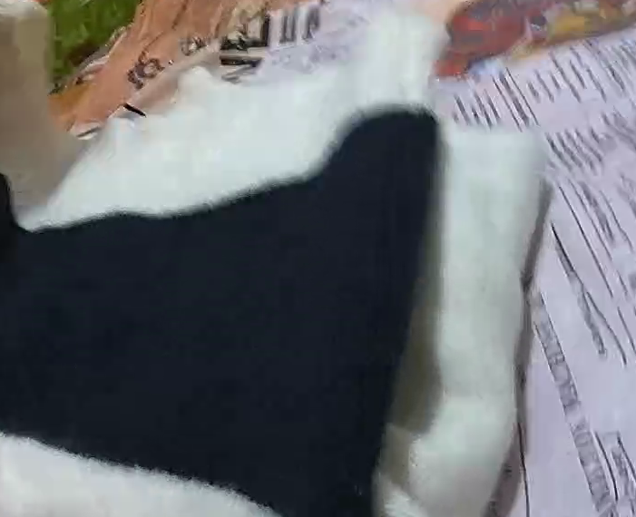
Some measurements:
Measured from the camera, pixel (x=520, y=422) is 11.9 centimeters away.
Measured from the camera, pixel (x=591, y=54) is 22.1 centimeters away.
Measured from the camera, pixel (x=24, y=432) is 14.7 centimeters away.
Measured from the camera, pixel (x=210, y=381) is 12.8 centimeters away.
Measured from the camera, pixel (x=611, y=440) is 10.9 centimeters away.
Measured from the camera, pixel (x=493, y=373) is 11.8 centimeters away.
